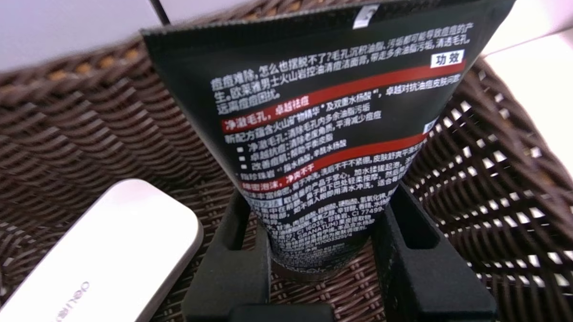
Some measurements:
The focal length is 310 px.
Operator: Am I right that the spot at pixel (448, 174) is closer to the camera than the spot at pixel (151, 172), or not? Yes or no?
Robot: Yes.
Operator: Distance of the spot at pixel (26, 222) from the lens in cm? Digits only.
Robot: 18.7
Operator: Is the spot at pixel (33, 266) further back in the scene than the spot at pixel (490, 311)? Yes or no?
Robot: Yes.
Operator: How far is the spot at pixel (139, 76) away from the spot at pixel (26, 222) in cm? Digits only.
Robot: 13.2
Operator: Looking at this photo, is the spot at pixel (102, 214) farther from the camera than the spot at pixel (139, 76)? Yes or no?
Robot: Yes.
